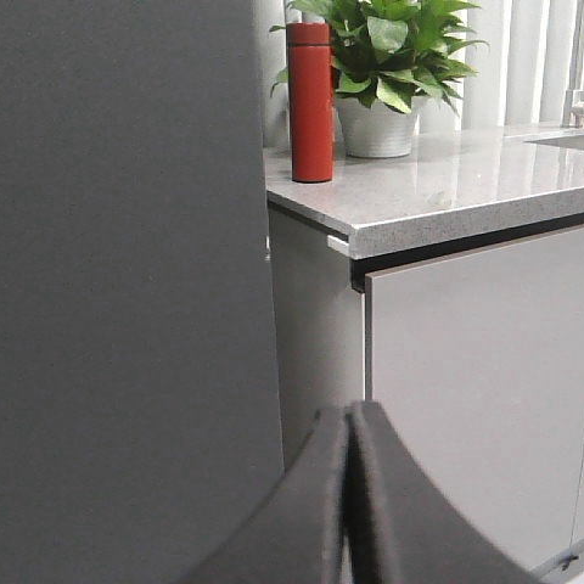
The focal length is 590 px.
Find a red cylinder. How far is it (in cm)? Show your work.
Pixel: (305, 37)
Opposite edges: (290, 103), (331, 101)
Span in the image = sqrt((331 - 290)**2 + (103 - 101)**2) = 41 px
Physical span ~ 6.5 cm
Depth = focal length * physical span / span in the image = 590 * 6.5 / 41 = 93.5 cm
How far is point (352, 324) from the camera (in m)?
0.826
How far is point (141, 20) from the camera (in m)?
0.461
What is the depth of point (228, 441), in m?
0.600
